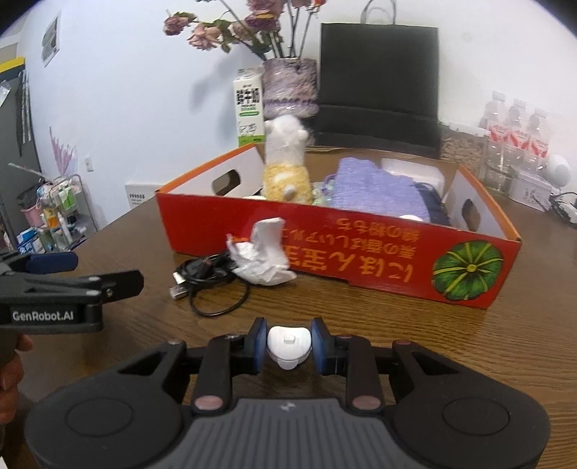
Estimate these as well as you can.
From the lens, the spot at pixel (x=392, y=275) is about 20.1 centimeters away.
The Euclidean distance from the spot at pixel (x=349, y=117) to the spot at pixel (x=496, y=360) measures 51.9 centimeters.
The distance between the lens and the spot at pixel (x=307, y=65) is 47.8 centimeters.
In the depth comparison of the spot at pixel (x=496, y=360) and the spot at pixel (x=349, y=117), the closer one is the spot at pixel (x=496, y=360).
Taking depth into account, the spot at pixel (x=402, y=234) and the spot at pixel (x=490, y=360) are 12.0 centimeters apart.
